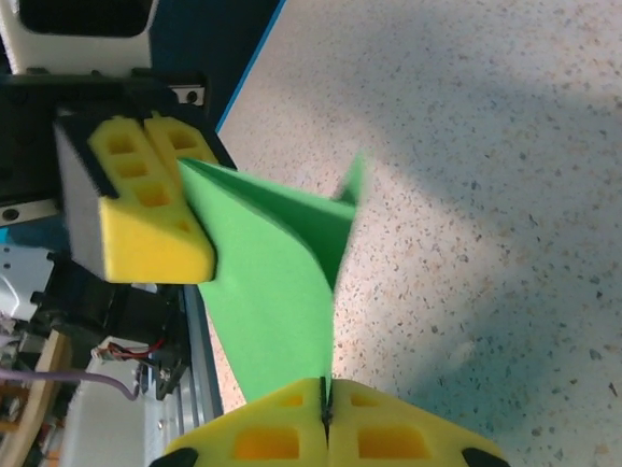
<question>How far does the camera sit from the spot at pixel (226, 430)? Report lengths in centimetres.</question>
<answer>Seen from the camera, the spot at pixel (226, 430) lies at a depth of 6.8 cm.</answer>
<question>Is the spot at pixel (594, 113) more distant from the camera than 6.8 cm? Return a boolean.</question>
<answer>true</answer>
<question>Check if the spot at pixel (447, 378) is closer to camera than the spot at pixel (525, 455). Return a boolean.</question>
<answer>false</answer>
